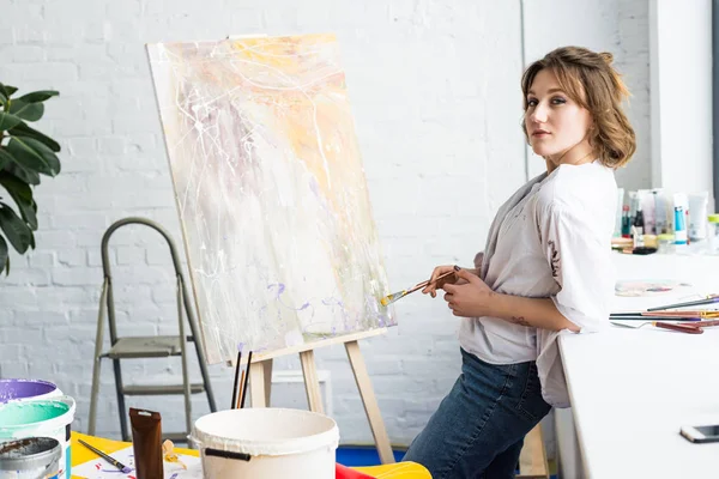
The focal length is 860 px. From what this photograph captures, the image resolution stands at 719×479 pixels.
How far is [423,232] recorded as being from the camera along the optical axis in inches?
134

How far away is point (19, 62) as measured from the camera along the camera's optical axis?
3494 millimetres

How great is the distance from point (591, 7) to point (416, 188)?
95 cm

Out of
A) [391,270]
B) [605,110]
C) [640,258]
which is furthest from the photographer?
[391,270]

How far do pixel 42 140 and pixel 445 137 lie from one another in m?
1.52

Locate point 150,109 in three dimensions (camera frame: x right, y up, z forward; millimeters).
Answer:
(-846, 526, 3459)

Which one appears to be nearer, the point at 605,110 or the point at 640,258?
the point at 605,110

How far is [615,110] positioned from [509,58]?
1575mm

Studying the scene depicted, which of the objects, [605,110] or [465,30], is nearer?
[605,110]

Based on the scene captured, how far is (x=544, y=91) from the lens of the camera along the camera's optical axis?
1.82 m

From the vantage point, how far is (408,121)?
337 cm

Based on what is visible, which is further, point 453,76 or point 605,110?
point 453,76

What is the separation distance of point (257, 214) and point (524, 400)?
0.86m

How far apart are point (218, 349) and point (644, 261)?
4.84 ft

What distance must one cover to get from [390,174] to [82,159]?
1259 millimetres

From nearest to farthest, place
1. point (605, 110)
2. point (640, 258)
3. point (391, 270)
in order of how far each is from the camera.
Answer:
point (605, 110) → point (640, 258) → point (391, 270)

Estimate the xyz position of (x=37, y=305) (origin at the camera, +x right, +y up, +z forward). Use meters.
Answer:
(-1.34, -0.28, 3.57)

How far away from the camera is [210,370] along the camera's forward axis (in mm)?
3553

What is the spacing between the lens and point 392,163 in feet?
11.1

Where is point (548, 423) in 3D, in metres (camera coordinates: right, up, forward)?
(0.74, -0.72, 3.36)

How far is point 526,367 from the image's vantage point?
181 centimetres

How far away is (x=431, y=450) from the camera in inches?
72.1

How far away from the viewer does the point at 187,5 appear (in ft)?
11.1
